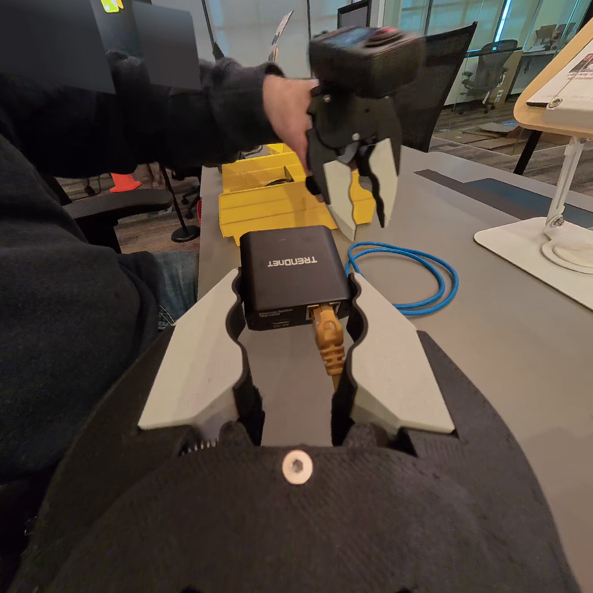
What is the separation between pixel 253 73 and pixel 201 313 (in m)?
0.315

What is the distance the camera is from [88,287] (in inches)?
9.46

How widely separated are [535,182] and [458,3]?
613.1 centimetres

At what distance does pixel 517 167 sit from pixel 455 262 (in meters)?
1.772

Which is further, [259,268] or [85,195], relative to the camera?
[85,195]

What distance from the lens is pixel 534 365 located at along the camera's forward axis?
244 millimetres

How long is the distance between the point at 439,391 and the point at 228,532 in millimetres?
59

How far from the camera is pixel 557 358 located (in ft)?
0.812

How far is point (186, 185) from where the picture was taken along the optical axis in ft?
9.657

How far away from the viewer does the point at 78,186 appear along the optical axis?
3.279 metres

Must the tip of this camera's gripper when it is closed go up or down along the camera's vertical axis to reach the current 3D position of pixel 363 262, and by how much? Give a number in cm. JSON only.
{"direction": "up", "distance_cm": 4.0}

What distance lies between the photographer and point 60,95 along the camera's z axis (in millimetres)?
276

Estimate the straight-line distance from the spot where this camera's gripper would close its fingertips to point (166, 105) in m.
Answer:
0.302

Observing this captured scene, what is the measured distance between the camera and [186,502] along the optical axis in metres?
0.045

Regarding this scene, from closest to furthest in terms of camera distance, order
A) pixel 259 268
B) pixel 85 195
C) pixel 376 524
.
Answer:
pixel 376 524 < pixel 259 268 < pixel 85 195

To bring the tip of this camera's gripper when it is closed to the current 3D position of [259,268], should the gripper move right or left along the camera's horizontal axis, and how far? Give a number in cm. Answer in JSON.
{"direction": "left", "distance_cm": 1.9}

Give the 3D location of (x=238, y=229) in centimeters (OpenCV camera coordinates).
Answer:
(-10.2, -11.8, 43.7)

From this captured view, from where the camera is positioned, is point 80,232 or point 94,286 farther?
point 80,232

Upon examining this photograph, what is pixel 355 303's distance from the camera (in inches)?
4.13

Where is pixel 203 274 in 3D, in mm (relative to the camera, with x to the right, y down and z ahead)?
(-155, -37, 415)

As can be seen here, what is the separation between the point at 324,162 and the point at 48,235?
0.271 metres

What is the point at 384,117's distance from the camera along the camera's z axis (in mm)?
242

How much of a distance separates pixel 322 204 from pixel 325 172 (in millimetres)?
185

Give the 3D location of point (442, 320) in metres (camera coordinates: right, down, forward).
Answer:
(0.174, 0.029, 0.297)

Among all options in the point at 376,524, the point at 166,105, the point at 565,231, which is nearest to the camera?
the point at 376,524

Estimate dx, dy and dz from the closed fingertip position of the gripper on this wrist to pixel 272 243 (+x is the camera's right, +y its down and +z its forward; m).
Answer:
(-0.013, -0.013, -0.021)

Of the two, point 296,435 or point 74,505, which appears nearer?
point 74,505
